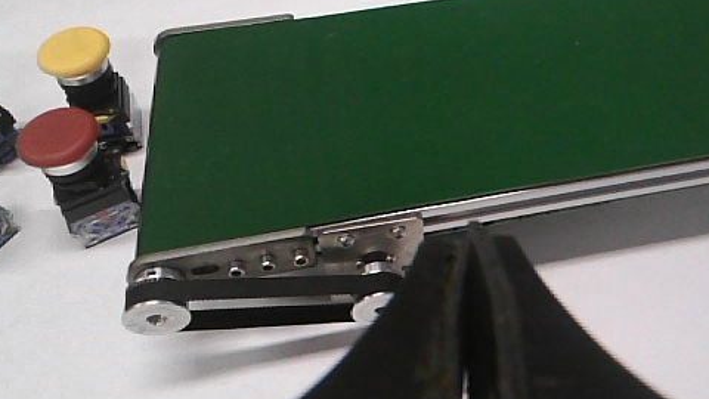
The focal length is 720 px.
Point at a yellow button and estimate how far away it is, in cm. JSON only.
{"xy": [73, 52], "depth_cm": 40.5}
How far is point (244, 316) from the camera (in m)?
0.33
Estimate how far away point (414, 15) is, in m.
0.43
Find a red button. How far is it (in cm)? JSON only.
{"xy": [59, 136], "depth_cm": 36.3}
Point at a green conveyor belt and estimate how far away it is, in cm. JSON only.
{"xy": [362, 114], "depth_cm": 38.0}
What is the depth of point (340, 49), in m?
0.41
